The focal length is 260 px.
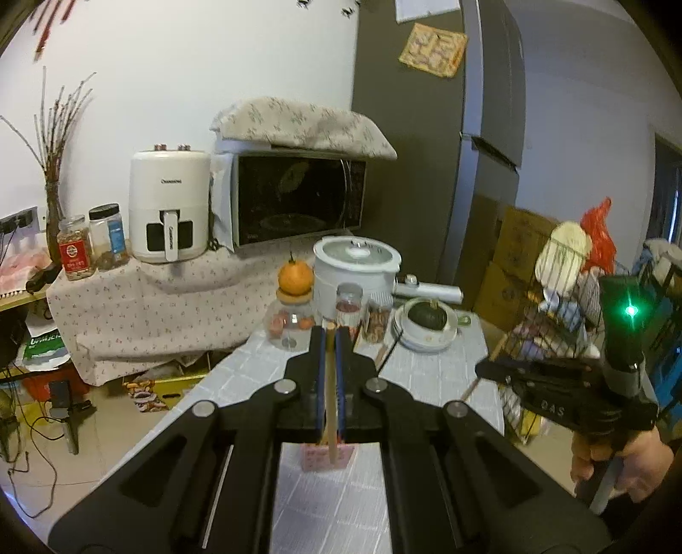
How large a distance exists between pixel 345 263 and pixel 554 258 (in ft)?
1.819

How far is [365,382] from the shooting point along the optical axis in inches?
3.15

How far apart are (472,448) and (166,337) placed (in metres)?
0.748

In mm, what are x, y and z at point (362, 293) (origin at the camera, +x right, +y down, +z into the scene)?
(72, 53, 569)

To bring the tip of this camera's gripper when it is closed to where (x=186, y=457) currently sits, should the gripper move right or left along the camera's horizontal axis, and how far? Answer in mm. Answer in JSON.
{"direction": "left", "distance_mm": 35}

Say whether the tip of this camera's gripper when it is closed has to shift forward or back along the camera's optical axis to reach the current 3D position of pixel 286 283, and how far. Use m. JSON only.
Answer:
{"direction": "forward", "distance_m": 0.413}

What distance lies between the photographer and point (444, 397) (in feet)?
1.520

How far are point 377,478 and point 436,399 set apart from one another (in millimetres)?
220

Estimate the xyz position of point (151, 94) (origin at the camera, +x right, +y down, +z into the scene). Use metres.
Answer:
(-0.572, -0.562, 0.551)

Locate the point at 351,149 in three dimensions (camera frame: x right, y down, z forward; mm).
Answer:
(66, -359, 726)

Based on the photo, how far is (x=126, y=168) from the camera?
604 millimetres

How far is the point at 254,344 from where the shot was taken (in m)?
0.578

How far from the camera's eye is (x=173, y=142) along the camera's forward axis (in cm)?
67.4

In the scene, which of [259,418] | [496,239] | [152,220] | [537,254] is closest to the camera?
[259,418]

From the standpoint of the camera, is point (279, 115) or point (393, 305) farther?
point (393, 305)

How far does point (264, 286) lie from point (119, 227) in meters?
0.469

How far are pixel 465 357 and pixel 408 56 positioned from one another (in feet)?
3.431

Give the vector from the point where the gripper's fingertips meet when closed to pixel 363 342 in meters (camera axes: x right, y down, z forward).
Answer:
(0.083, 0.145, 0.491)

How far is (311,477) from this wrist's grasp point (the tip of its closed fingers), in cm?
33.1

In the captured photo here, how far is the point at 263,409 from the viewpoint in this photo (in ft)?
0.217

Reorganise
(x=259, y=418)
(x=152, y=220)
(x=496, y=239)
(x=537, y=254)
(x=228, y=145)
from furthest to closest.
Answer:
(x=496, y=239)
(x=537, y=254)
(x=228, y=145)
(x=152, y=220)
(x=259, y=418)

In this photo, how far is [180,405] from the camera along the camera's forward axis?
0.381 meters

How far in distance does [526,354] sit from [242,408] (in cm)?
76.9

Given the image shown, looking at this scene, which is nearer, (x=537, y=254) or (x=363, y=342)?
(x=363, y=342)

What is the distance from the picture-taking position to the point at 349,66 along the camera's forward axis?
946 mm

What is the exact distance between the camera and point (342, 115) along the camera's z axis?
26.47 inches
